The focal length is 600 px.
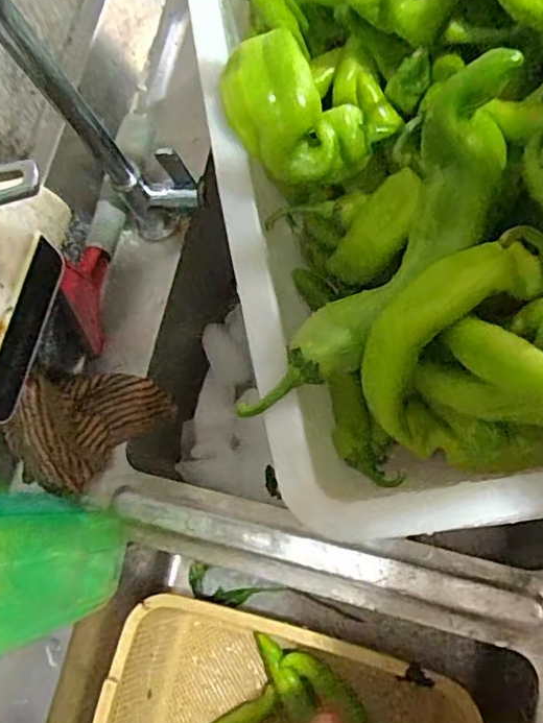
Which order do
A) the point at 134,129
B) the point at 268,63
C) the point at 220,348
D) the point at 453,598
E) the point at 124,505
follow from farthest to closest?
the point at 220,348
the point at 134,129
the point at 124,505
the point at 453,598
the point at 268,63

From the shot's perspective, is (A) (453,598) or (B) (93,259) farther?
(B) (93,259)

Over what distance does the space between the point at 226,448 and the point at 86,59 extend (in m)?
0.346

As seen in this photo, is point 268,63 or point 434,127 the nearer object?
point 434,127

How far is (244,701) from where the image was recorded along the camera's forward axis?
22.15 inches

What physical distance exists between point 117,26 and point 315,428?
39.3cm

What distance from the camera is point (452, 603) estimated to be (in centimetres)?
40.1

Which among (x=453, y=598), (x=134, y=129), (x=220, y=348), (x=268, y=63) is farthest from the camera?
(x=220, y=348)

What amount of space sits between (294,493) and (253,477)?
237 mm

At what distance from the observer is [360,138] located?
34.0 centimetres

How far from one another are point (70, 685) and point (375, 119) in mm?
497

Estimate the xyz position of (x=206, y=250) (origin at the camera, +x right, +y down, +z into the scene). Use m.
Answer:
(-0.064, -0.108, 0.583)

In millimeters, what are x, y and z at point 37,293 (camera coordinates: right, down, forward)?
(-130, -38, 327)

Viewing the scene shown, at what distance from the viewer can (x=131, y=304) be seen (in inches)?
19.75

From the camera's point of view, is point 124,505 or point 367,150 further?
point 124,505

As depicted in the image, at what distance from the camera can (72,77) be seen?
0.475m

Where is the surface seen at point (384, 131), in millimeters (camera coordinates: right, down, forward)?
(64, -131, 344)

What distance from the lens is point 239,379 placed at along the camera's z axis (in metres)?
0.580

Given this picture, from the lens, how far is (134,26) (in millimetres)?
527

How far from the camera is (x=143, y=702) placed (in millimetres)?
542

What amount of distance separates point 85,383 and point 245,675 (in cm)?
32.6

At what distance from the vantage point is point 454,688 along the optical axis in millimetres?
457

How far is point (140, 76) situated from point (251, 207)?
0.287 meters
